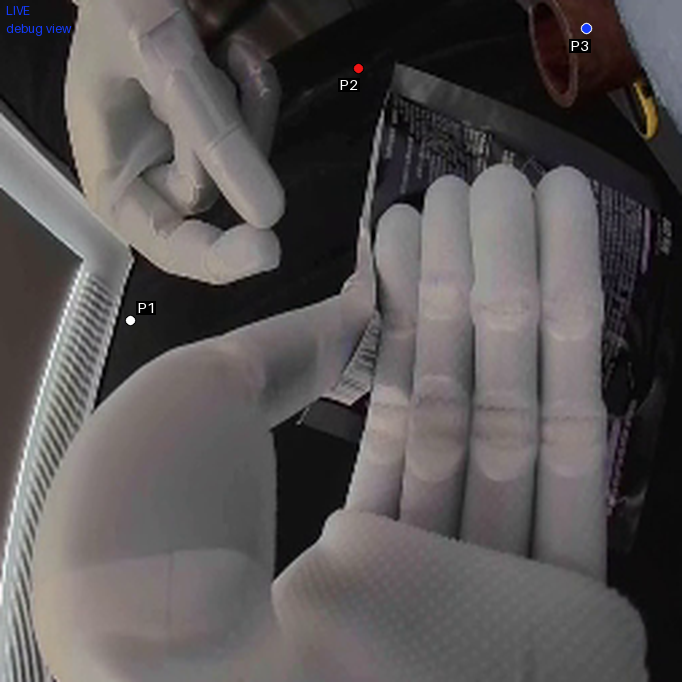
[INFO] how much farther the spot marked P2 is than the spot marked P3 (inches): 31.3
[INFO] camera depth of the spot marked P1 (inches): 51.8
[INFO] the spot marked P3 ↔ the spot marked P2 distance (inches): 37.0
